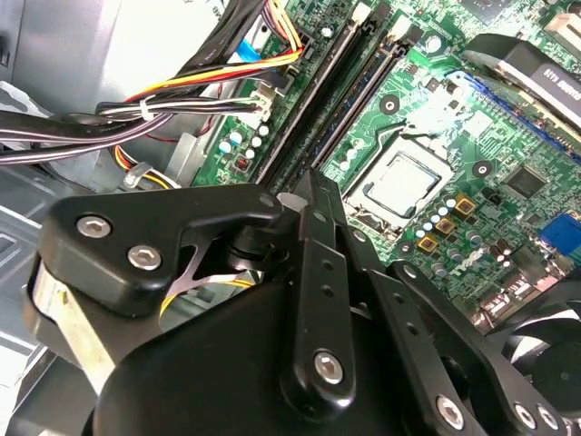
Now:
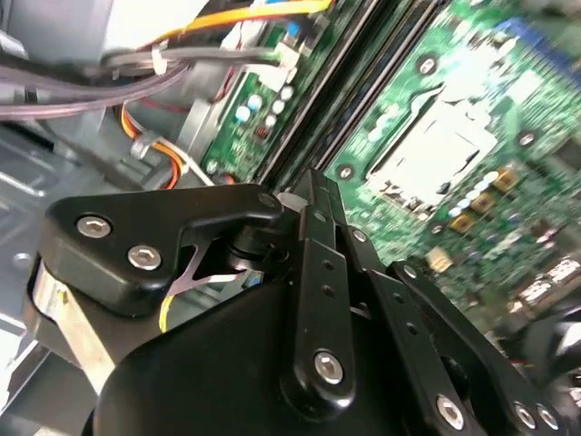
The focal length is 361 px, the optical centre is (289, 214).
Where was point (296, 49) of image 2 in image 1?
[270, 93]
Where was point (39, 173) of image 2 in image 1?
[41, 197]
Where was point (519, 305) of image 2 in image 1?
[484, 317]
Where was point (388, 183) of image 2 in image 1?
[358, 208]
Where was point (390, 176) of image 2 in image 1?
[361, 201]
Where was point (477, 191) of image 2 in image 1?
[440, 215]
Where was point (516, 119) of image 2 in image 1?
[472, 151]
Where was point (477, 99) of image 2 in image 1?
[436, 134]
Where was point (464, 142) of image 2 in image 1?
[426, 171]
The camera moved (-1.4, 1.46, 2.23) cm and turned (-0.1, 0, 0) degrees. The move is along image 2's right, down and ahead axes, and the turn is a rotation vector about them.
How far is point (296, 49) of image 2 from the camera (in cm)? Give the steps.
In image 1: (270, 93)
Lens distortion: small
With the camera's turn undone = (270, 93) rotated by (0.1, 0, 0) degrees = (270, 92)
Disparity in y = 92 - 49 = 43 px
Pixels from centre = 92 - 214 = -122 px
Depth = (focal length * move down - pixels from centre * move ahead) / disparity = (361 * 1.46 - (-122) * 2.23) / 43 = (527.06 - (-272.06)) / 43 = 799.12 / 43 = 18.6 cm
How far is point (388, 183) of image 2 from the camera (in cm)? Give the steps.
In image 1: (358, 208)
Lens distortion: small
With the camera's turn undone = (358, 208) rotated by (0.1, 0, 0) degrees = (358, 207)
Disparity in x = 358 - 388 = -30 px
Pixels from centre = 358 - 289 = 69 px
Depth = (focal length * move right - pixels from centre * move ahead) / disparity = (361 * (-1.4) - 69 * 2.23) / (-30) = (-505.4 - 153.87) / (-30) = -659.27 / (-30) = 22.0 cm
